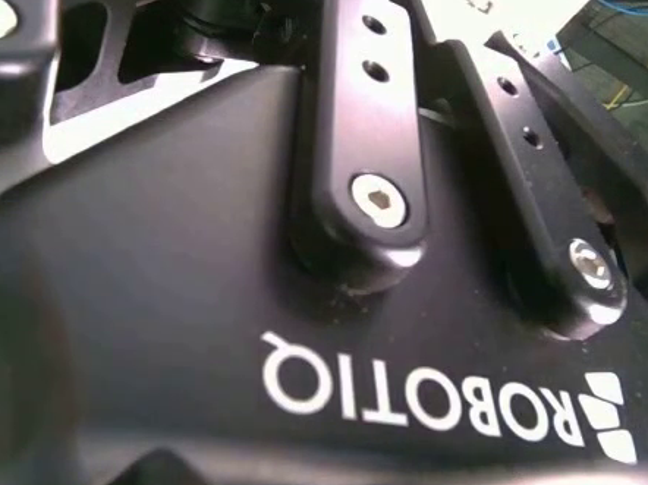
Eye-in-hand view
Quick one: depth of point (307, 299)? About 7.1 cm from the camera.
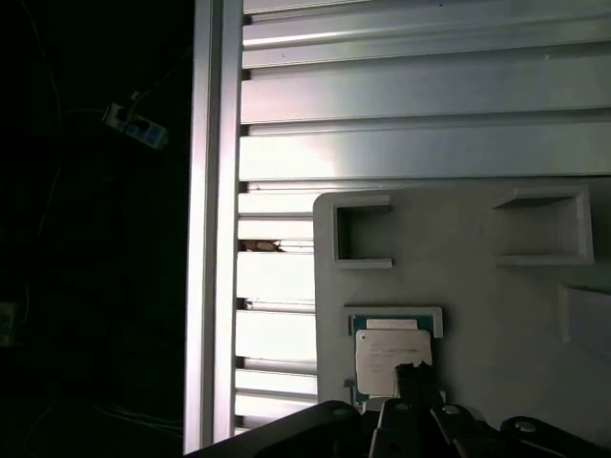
Quick one: depth of point (165, 242)? About 111.2 cm from the camera.
